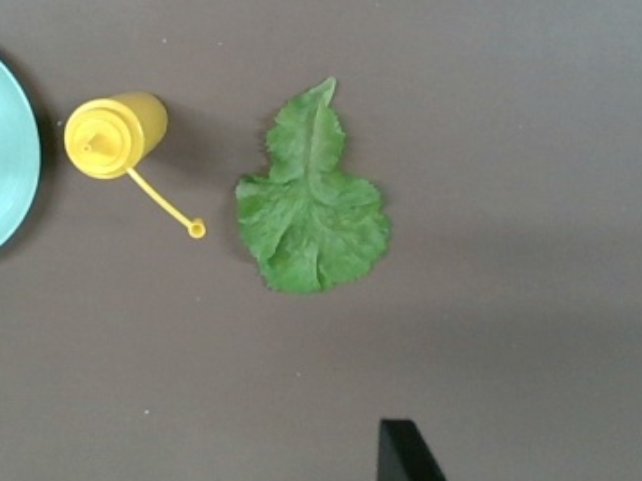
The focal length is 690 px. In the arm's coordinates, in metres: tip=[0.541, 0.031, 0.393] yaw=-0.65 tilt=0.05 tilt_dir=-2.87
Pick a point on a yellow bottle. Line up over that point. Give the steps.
Yellow bottle: pixel (109, 133)
Where the gripper would land: (225, 178)
Offset right in the image ≈ -0.062 m
Offset up in the image ≈ 0.051 m
Image right, in the arm's axes = (cos(yaw), sin(yaw)) = (cos(-0.65), sin(-0.65)) = (0.796, -0.605)
Image up, in the arm's axes = (-sin(yaw), cos(yaw)) = (0.605, 0.796)
Move = offset right × image right + offset up × image up = -0.062 × (0.796, -0.605) + 0.051 × (0.605, 0.796) = (-0.018, 0.078) m
New position = tip + move = (0.541, 0.031) + (-0.018, 0.078) = (0.523, 0.109) m
Length of the move = √((-0.018)² + 0.078²) = 0.080 m
Lined up already (within 0.02 m)? 0.080 ≥ 0.02, so no
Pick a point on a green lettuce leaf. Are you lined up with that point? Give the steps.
Green lettuce leaf: pixel (313, 222)
Where the gripper would land: (225, 178)
Offset right in the image ≈ 0.070 m
Offset up in the image ≈ -0.034 m
Image right, in the arm's axes = (cos(yaw), sin(yaw)) = (cos(-0.65), sin(-0.65)) = (0.796, -0.605)
Image up, in the arm's axes = (-sin(yaw), cos(yaw)) = (0.605, 0.796)
Move = offset right × image right + offset up × image up = 0.070 × (0.796, -0.605) + (-0.034) × (0.605, 0.796) = (0.035, -0.069) m
New position = tip + move = (0.541, 0.031) + (0.035, -0.069) = (0.576, -0.038) m
Length of the move = √(0.035² + (-0.069)²) = 0.077 m
Lined up (within 0.02 m)? 0.077 ≥ 0.02, so no
